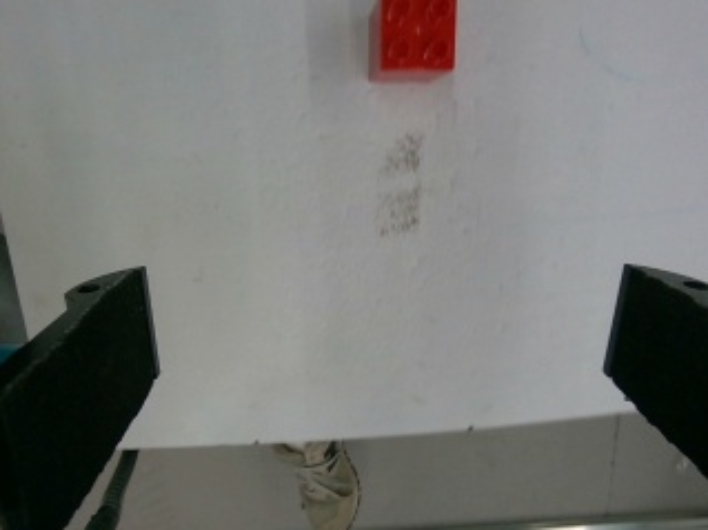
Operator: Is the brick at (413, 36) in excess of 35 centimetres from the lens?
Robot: no
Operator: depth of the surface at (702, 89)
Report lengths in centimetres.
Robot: 26.8 centimetres
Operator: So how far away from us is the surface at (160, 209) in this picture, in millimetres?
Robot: 246 millimetres
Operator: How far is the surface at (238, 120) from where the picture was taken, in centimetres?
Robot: 24.1 centimetres
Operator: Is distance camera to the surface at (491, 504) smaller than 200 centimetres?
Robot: yes
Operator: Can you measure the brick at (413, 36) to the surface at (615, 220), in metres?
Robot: 0.160 metres
